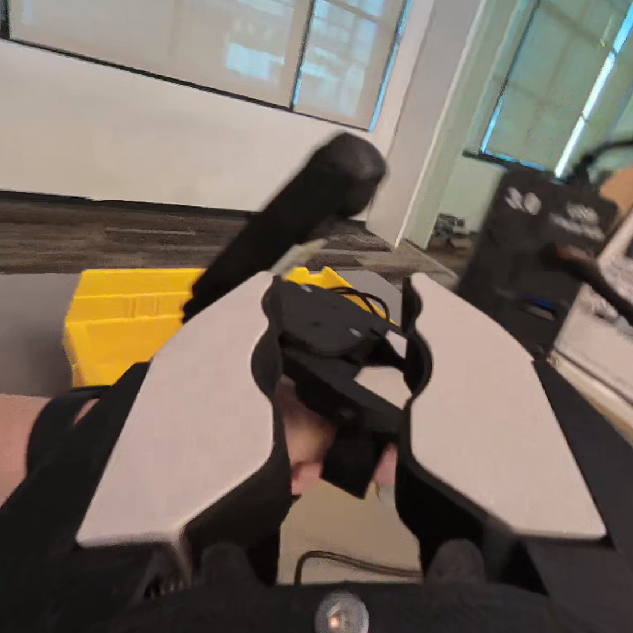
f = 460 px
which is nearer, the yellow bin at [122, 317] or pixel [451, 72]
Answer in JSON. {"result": "yellow bin at [122, 317]"}
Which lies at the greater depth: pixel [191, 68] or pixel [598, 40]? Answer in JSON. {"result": "pixel [598, 40]"}
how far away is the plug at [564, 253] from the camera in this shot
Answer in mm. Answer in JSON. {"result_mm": 170}
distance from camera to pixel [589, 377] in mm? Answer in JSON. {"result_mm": 412}
